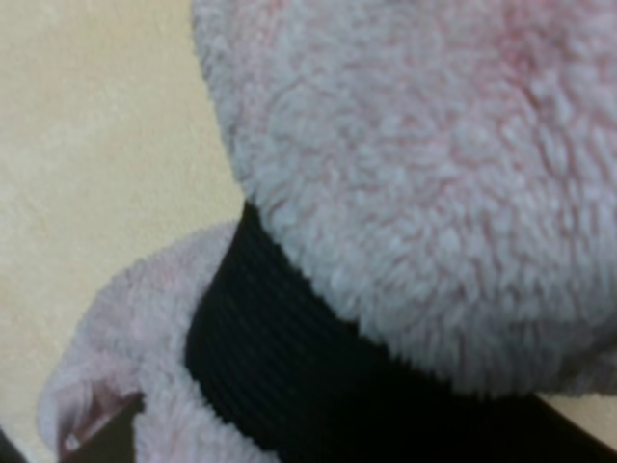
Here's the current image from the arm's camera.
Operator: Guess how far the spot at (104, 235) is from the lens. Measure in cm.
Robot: 22.6 centimeters
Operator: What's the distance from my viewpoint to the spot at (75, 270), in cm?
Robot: 23.1 centimeters
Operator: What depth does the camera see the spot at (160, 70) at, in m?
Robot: 0.213 meters
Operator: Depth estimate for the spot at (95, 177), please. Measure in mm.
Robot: 223 millimeters
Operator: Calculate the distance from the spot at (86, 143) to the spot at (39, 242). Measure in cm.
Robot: 4.5 centimeters
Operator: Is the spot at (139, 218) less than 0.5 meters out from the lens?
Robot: Yes
